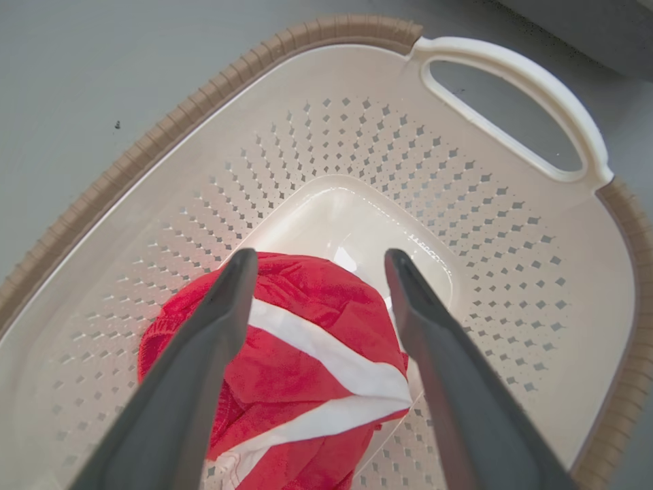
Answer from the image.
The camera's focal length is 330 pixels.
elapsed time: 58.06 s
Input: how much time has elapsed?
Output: 58.06 s
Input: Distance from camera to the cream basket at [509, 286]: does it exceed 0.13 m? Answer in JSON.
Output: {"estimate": true}
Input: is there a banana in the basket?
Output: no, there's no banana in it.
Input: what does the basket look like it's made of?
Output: it looks like it's made of plastic.
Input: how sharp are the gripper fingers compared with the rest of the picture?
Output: blurry and out of focus
